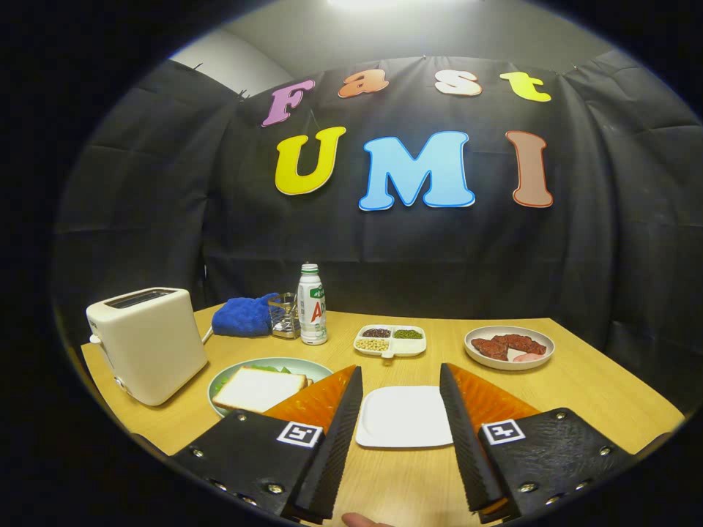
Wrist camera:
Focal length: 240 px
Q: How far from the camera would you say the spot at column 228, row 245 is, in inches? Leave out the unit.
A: 41.0
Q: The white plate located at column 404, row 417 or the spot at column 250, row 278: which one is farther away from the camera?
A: spot at column 250, row 278
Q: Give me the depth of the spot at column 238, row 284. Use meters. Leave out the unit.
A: 1.027
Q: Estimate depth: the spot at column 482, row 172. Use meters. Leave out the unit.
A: 0.600
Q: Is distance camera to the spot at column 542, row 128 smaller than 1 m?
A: yes
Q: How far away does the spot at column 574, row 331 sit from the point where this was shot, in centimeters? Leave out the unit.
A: 49.5
